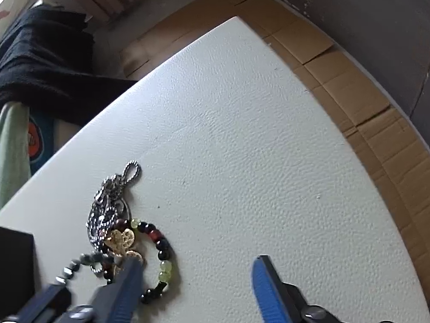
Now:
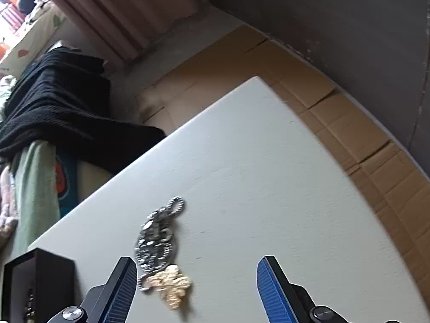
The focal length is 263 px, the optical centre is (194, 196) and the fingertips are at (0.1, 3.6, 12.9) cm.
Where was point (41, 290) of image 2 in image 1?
out of view
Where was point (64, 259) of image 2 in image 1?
[21, 233]
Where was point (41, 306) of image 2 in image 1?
out of view
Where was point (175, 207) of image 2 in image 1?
[130, 173]
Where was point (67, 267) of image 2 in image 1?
[25, 242]
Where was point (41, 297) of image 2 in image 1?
out of view
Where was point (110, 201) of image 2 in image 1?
[68, 164]
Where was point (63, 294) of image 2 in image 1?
[22, 271]
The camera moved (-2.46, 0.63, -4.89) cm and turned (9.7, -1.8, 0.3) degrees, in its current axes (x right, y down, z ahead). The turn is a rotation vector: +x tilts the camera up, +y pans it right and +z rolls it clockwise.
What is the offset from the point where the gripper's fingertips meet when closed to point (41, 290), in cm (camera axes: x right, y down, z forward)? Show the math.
In image 1: out of view, so can't triangulate
Depth by eye: about 23.9 cm
Right of the camera: about -16.8 cm
Down from the camera: about 10.3 cm
From the fingertips = (right, down, depth) - fingertips = (-16.8, 10.3, 23.9) - (0.1, 3.6, 12.9) = (-16.9, 6.7, 11.0) cm
Between the fingers? no
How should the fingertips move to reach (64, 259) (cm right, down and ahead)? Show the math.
In image 1: (21, 233)
Lens distortion: too large to triangulate
Depth by eye: about 28.9 cm
Right of the camera: about -16.0 cm
Down from the camera: about 7.8 cm
From the fingertips = (right, down, depth) - fingertips = (-16.0, 7.8, 28.9) - (0.1, 3.6, 12.9) = (-16.1, 4.2, 16.0) cm
Between the fingers? no
